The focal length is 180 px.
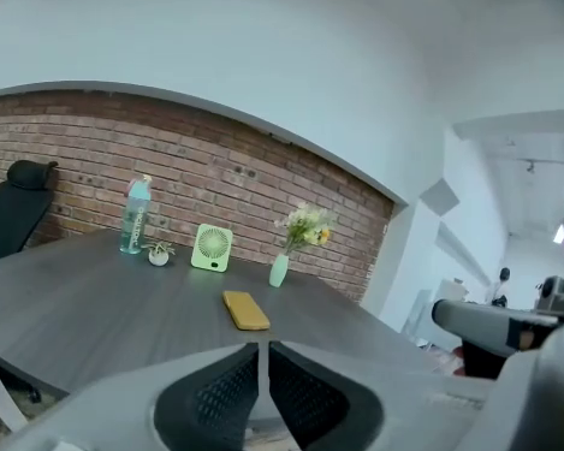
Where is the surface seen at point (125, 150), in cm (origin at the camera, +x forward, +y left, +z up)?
(67.8, 73.1, 38.8)

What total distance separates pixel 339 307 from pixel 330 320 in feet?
0.526

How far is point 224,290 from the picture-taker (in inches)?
19.31

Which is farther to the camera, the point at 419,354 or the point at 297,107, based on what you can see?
the point at 297,107

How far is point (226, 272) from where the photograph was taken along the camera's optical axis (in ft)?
2.134

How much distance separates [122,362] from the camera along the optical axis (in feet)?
0.467

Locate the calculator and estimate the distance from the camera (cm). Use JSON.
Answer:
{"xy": [247, 309], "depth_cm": 38.5}

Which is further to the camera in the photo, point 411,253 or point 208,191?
point 411,253

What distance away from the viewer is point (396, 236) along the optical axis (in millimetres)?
1205

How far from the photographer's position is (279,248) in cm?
100.2

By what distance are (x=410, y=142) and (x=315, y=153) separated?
0.784m

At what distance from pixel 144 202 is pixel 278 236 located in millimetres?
663

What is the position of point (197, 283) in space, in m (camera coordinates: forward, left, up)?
(0.477, 0.246, -0.165)

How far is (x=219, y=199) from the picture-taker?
2.841 ft

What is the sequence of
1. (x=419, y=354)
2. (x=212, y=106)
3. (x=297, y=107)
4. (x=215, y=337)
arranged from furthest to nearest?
(x=297, y=107) → (x=212, y=106) → (x=419, y=354) → (x=215, y=337)

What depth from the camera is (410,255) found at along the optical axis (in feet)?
3.758

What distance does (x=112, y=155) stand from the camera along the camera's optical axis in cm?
65.4

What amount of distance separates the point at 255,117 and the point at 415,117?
4.062 ft
